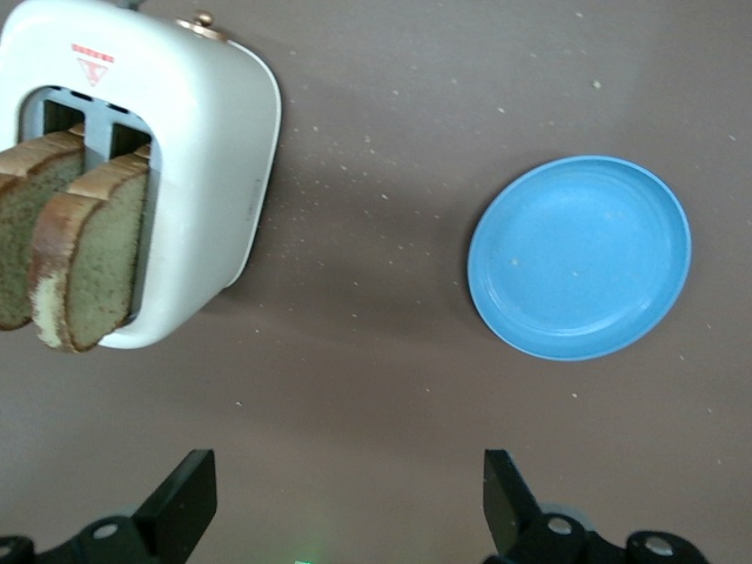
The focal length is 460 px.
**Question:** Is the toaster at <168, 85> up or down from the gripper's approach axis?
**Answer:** up

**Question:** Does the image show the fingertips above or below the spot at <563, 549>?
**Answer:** above

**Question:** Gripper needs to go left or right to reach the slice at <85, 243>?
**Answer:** left

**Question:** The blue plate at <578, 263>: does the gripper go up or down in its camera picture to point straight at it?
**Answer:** up

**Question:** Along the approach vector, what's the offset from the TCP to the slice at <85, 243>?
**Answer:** 7.5 centimetres

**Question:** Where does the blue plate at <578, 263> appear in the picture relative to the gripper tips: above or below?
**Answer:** above

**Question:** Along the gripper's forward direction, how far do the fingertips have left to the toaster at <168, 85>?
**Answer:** 10.7 centimetres

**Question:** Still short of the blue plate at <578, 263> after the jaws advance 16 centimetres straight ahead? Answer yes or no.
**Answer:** yes

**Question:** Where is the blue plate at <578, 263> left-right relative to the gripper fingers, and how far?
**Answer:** right: 20.0 centimetres

